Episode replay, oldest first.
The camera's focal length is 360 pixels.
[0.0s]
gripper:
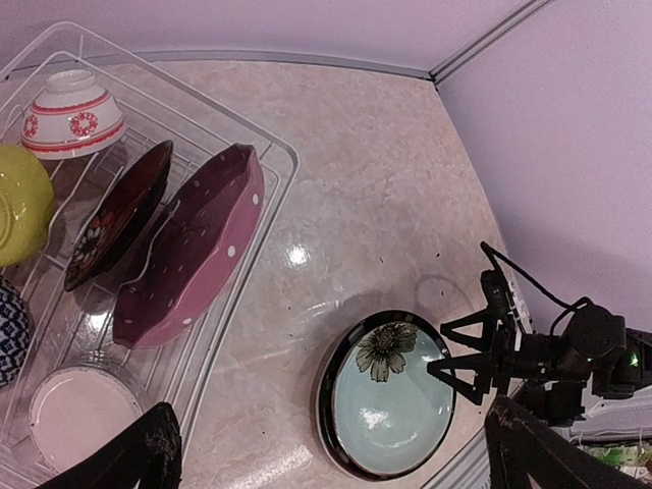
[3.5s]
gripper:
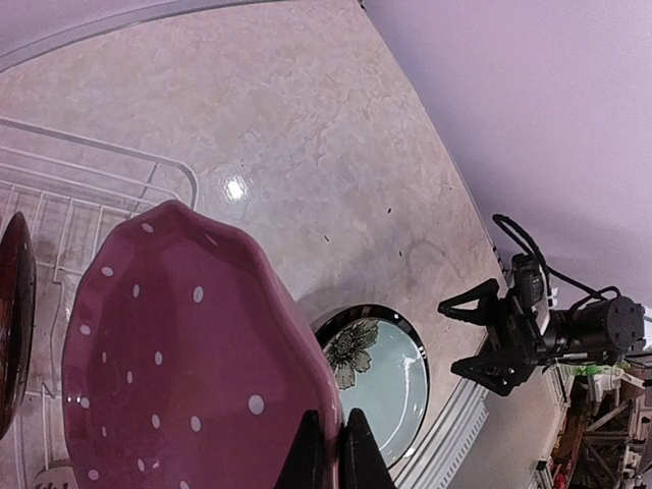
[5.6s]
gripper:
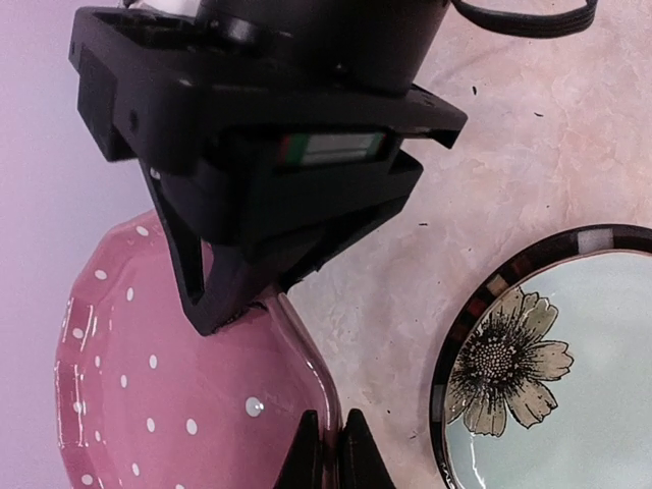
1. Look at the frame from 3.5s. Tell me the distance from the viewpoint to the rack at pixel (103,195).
29.8 cm.
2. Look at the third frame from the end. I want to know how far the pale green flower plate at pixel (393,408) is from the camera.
42.5 cm.
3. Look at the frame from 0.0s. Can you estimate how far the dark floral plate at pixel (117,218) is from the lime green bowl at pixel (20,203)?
10.1 cm.
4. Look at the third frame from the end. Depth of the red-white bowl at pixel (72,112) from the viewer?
24.1 cm.
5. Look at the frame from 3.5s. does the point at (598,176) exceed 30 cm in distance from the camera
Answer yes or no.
Yes.
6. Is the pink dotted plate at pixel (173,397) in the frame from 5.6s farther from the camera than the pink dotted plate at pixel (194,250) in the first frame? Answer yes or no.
No.
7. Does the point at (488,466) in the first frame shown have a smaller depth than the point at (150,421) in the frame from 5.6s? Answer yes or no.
No.
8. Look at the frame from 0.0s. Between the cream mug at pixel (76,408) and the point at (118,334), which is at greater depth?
The point at (118,334).
